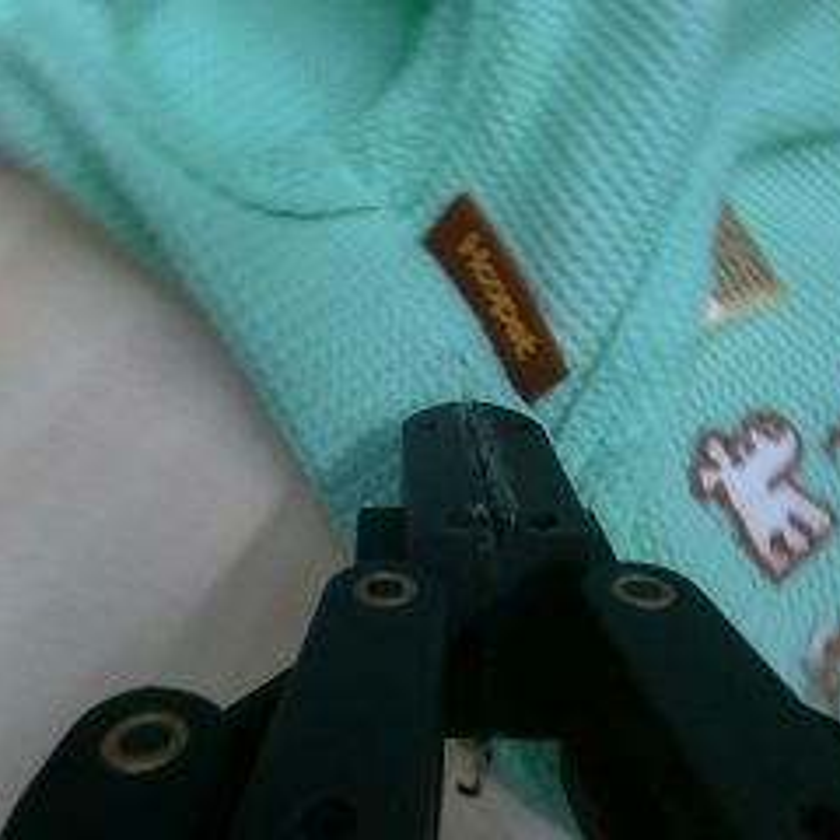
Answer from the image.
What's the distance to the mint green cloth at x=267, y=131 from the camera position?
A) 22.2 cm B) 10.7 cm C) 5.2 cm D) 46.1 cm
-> B) 10.7 cm
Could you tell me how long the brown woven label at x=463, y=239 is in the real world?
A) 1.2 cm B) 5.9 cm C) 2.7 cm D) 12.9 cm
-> C) 2.7 cm
